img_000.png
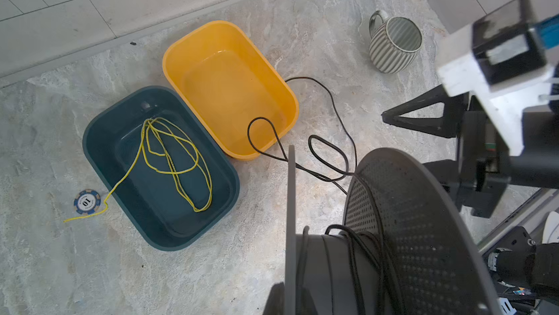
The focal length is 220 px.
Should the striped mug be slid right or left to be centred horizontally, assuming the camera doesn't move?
Left
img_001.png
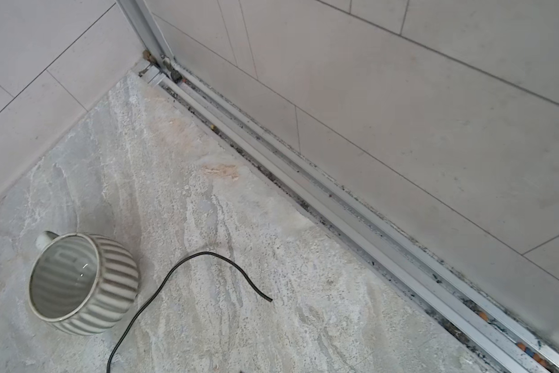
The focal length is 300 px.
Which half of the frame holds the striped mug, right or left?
Left
